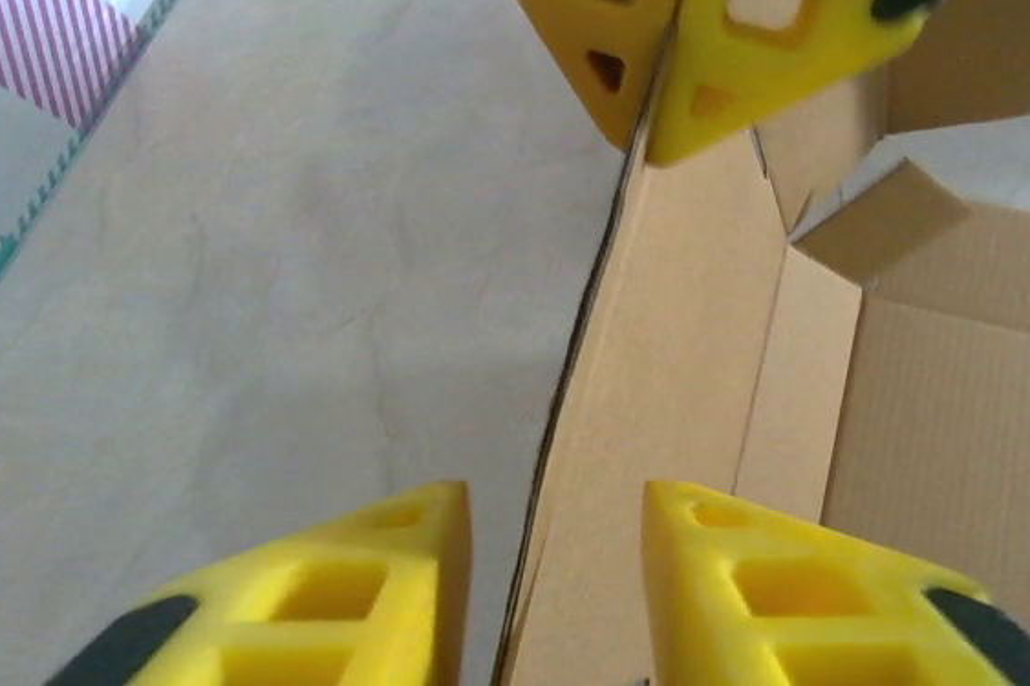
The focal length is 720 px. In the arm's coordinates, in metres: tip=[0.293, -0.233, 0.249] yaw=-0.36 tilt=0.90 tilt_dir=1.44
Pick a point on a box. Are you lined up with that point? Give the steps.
Box: pixel (913, 375)
Spot straight below the gripper: (712, 547)
Error right in the image ~ 0.085 m
Error up in the image ~ 0.059 m
Image right, in the arm's axes = (cos(yaw), sin(yaw)) = (cos(-0.36), sin(-0.36)) = (0.936, -0.352)
Image up, in the arm's axes = (-sin(yaw), cos(yaw)) = (0.352, 0.936)
Move = error right * image right + error up * image up = 0.085 * (0.936, -0.352) + 0.059 * (0.352, 0.936) = (0.100, 0.025) m
Target = tip + move = (0.293, -0.233) + (0.100, 0.025) = (0.393, -0.208) m
Distance to move = sqrt(0.100**2 + 0.025**2) = 0.103 m
Lined up (within 0.02 m)? 0.103 >= 0.02, so no
